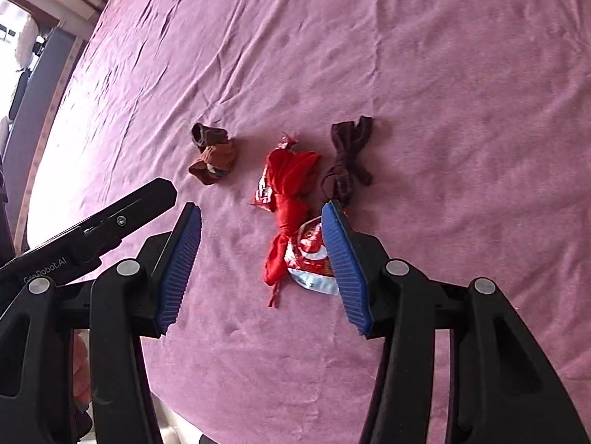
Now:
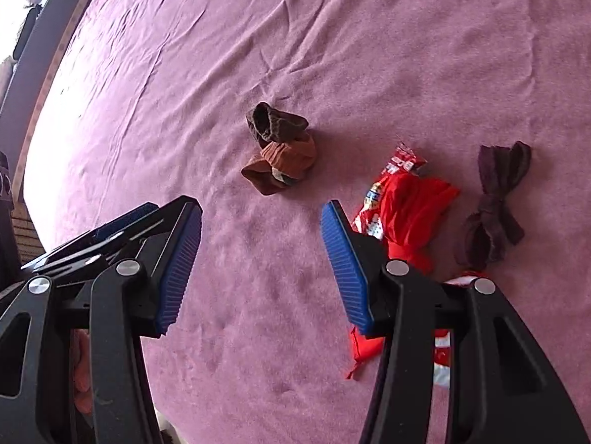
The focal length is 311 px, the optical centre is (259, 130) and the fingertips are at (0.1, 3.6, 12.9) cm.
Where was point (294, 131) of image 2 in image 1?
[216, 137]
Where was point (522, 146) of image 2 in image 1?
[363, 118]
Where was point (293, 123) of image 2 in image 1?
[216, 132]
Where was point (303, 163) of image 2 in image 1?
[226, 158]
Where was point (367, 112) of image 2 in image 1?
[266, 119]
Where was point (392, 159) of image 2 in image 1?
[277, 144]
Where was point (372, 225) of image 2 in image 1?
[267, 188]
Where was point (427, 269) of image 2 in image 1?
[305, 211]
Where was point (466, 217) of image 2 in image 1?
[326, 172]
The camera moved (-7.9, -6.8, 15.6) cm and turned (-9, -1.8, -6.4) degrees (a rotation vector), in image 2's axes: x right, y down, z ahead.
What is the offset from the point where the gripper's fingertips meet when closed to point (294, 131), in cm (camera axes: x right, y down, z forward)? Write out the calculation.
Match in image 1: (216, 137)
Lens distortion: small
With the camera's turn undone = (216, 137) rotated by (9, 1.8, 6.4) degrees = (228, 84)
Parallax in x = 228 - 294 = -66 px
Pixels from centre = 228 - 259 = -31 px
Depth = (focal length × move right - pixels from centre × move ahead) / parallax = (311 × (-7.9) - (-31) × 15.6) / (-66) = (-2456.9 - (-483.6)) / (-66) = -1973.3 / (-66) = 29.9 cm
Right of the camera = (x - centre x) × depth / focal length = (294 - 259) × 29.9 / 311 = 3.4 cm
Down from the camera = (y - centre y) × depth / focal length = (131 - 130) × 29.9 / 311 = 0.1 cm
Offset = (right, down, depth) - fingertips = (3.4, 0.1, 29.9) - (0.1, 3.6, 12.9) = (3.3, -3.5, 17.0) cm
If I closed now, would that point be between the fingertips? no
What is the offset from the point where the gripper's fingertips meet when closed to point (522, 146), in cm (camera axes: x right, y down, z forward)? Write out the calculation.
Match in image 1: (363, 118)
Lens distortion: too large to triangulate
Estimated depth ≈ 18.7 cm
Right of the camera ≈ 21.6 cm
Down from the camera ≈ 1.2 cm
Offset = (right, down, depth) - fingertips = (21.6, 1.2, 18.7) - (0.1, 3.6, 12.9) = (21.5, -2.4, 5.8) cm
If I closed now, would that point be between the fingertips? no
